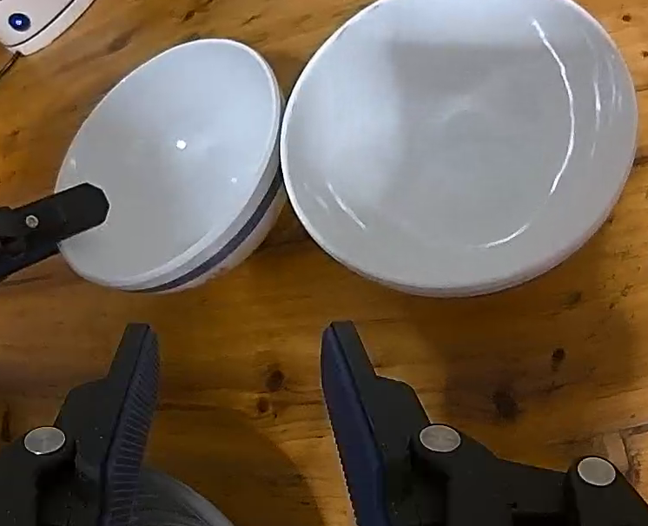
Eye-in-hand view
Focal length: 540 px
- Is the wooden table at (x=627, y=392) nearer the camera than the small white bowl at (x=180, y=158), or is it the reverse? Format: JSON
- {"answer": "wooden table"}
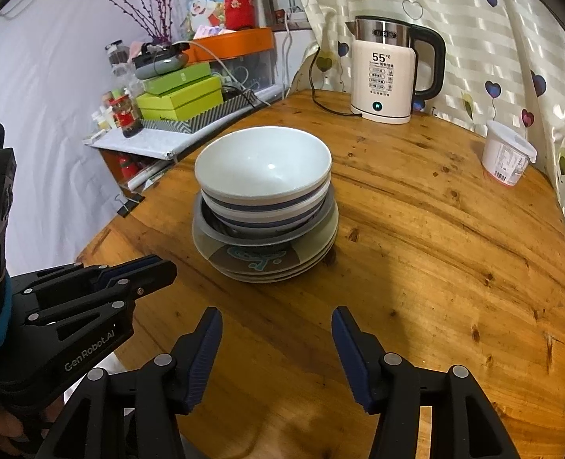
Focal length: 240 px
- Is the round wooden table at (x=433, y=257) nearer the camera than the grey-rimmed dish at (x=259, y=233), or is it the reverse? Format: JSON
- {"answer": "grey-rimmed dish"}
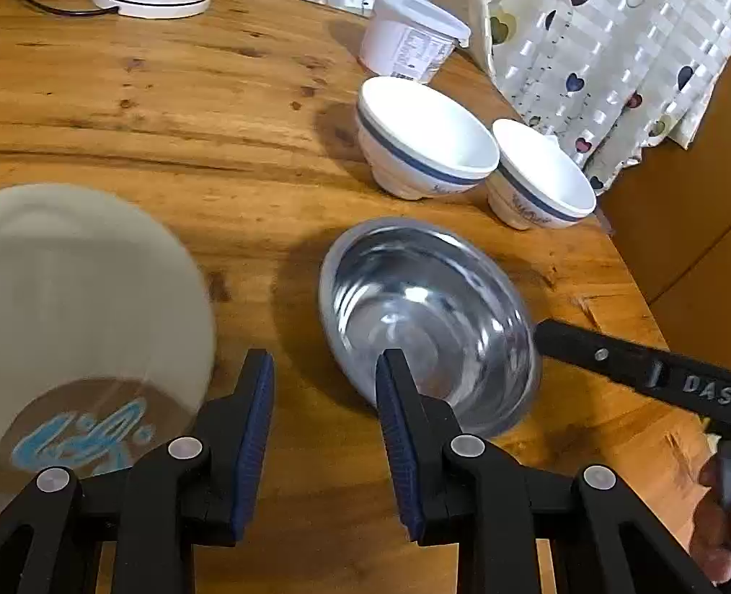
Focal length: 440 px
- Is the round wooden table at (x=151, y=113) nearer the camera than the surface at (x=296, y=352), or is it the reverse? Format: JSON
- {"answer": "surface at (x=296, y=352)"}
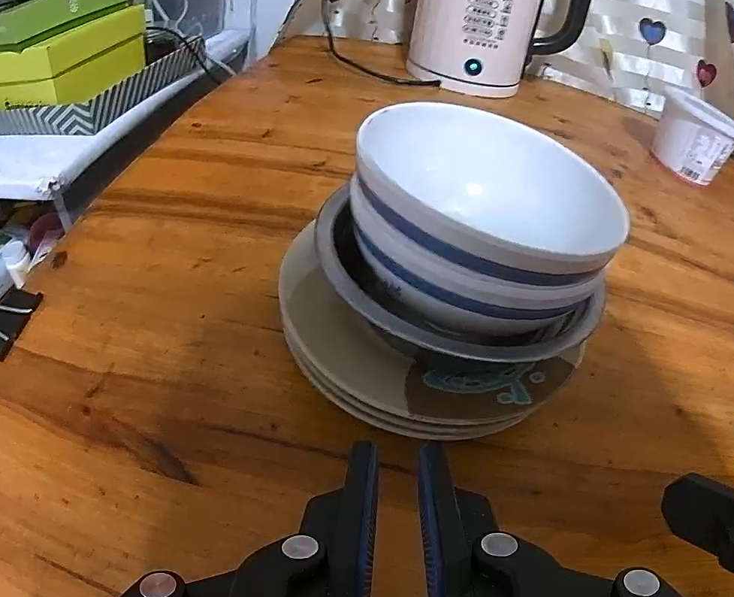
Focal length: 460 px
- Is the grey-rimmed dish at (x=448, y=346) nearer the camera than the round wooden table at (x=171, y=323), or is it the reverse? Format: JSON
- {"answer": "grey-rimmed dish"}
